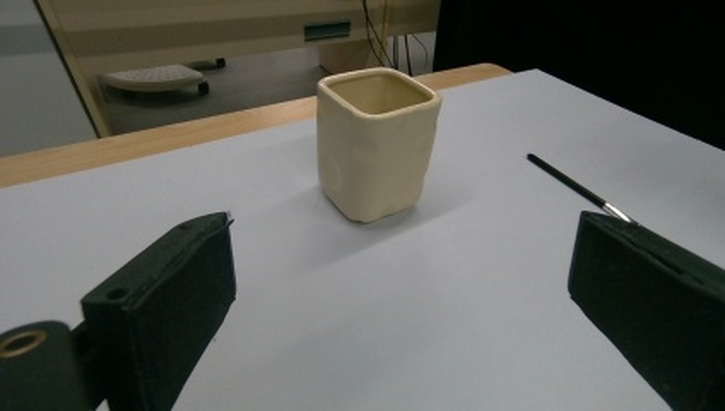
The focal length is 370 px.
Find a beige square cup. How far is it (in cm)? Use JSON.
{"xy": [371, 173], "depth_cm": 28.9}
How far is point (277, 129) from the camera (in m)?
0.445
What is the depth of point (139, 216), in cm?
32.0
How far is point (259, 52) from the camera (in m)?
1.440
